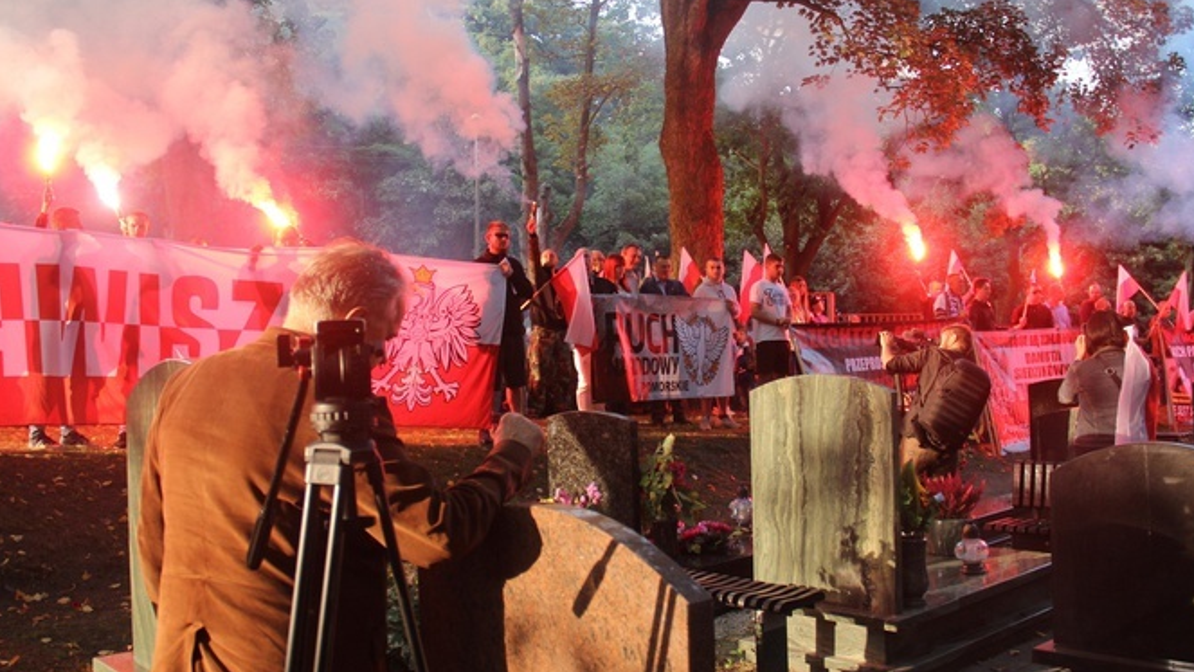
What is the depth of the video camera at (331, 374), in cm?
234.4
